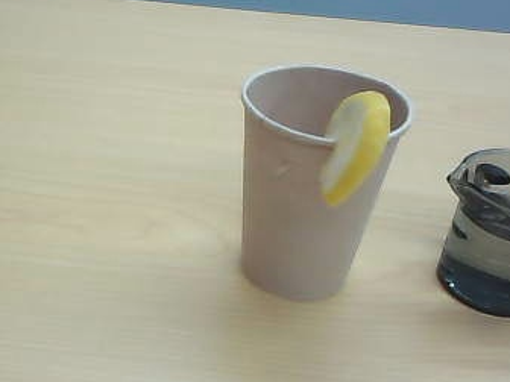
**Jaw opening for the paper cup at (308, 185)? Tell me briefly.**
Around 2.3 inches, I'd say.

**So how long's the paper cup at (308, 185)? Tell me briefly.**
It's 4.3 inches long.

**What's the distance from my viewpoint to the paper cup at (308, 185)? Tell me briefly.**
The camera is 10.9 inches from the paper cup at (308, 185).

